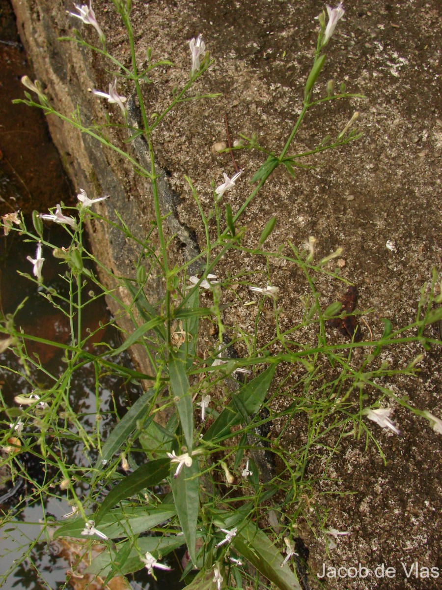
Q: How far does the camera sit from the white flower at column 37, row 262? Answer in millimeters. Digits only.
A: 323
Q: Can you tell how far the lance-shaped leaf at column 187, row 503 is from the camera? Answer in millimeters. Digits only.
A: 304
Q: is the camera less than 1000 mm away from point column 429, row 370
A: yes
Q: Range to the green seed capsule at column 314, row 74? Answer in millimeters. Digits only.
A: 261
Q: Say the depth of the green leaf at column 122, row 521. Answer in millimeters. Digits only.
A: 360
